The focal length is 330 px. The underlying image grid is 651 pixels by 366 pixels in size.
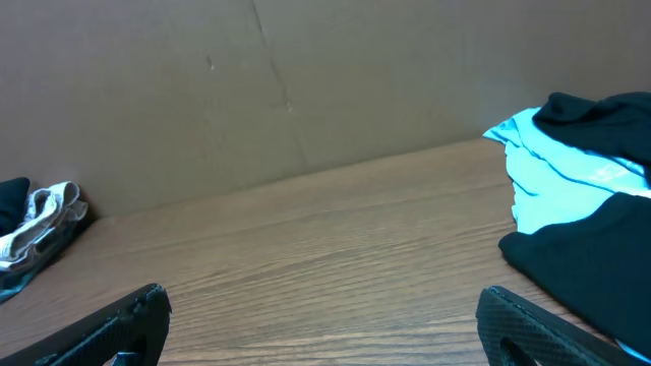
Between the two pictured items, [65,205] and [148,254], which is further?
[65,205]

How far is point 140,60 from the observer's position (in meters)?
0.553

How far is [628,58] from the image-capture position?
0.537m

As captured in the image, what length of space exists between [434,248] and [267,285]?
0.655ft

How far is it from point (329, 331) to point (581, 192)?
0.321 m

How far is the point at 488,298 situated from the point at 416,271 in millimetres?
271

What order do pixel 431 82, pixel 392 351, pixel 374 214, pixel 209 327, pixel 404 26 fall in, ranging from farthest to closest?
pixel 431 82 → pixel 404 26 → pixel 374 214 → pixel 209 327 → pixel 392 351

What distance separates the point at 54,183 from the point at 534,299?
85.2 centimetres

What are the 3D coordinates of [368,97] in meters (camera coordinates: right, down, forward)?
(0.081, -0.148, 0.578)

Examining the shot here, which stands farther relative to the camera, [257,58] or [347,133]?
[347,133]

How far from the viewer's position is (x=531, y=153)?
476mm

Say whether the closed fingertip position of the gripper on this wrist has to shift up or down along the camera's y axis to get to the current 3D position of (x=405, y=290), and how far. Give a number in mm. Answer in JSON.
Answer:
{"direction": "down", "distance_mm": 74}

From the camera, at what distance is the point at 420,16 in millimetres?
517

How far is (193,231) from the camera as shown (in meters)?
0.563

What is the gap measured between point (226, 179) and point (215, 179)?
0.023 m

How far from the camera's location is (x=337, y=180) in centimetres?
59.1

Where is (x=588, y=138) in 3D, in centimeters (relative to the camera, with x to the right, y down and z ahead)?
(36.7, -5.9, 45.0)

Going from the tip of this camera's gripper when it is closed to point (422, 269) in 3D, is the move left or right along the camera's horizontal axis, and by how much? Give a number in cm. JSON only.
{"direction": "right", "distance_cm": 10.6}

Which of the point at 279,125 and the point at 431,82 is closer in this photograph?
the point at 431,82

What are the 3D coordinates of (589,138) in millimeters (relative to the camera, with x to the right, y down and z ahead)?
(367, -59, 449)

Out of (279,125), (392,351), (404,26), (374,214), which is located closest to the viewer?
(392,351)

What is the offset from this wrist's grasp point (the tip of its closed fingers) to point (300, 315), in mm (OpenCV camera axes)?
(-22, 102, 242)

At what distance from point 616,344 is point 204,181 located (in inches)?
24.91

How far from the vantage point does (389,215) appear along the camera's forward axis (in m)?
0.453

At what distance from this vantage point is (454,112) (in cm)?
58.7

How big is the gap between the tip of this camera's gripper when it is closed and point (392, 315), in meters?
0.239

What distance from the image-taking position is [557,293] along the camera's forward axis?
0.275 metres
